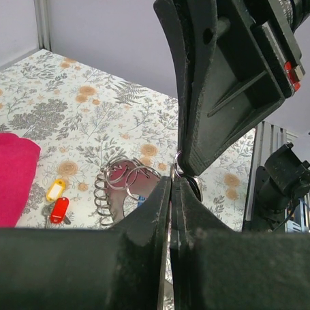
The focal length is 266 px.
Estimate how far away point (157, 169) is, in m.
0.582
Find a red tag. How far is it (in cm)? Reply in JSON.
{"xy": [60, 209], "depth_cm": 45.4}
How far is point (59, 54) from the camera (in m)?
0.876
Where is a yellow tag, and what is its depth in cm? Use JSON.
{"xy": [56, 189], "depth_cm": 48.3}
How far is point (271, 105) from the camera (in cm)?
17.1
